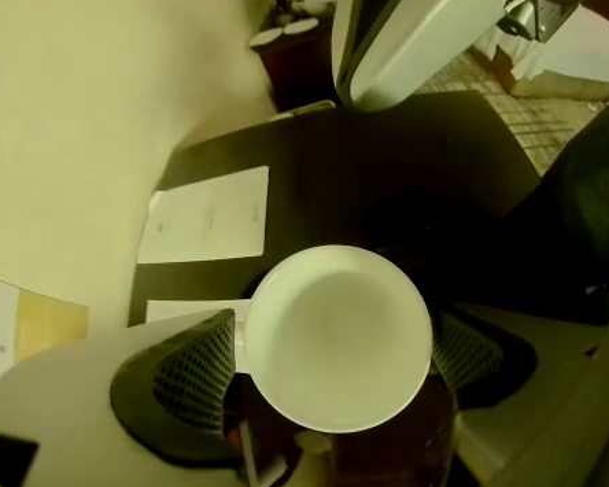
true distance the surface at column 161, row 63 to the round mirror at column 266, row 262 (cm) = No round mirror in view.
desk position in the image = column 449, row 152
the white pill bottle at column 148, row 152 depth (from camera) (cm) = No white pill bottle in view.
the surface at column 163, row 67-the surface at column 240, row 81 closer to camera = surface at column 163, row 67
